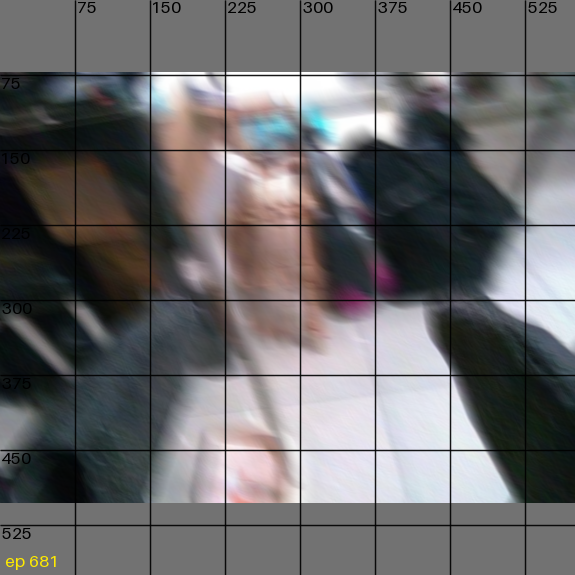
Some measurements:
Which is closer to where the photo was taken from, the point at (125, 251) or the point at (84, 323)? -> The point at (84, 323).
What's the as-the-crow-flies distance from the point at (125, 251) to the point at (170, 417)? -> About 889 millimeters.
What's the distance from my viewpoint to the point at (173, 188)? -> About 639 millimeters.
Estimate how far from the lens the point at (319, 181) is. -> About 876 millimeters.
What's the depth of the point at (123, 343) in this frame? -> About 73 millimeters.
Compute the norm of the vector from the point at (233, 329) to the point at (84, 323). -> About 503 millimeters.
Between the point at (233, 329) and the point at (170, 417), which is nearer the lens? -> The point at (170, 417).
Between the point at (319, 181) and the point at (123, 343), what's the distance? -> About 851 millimeters.
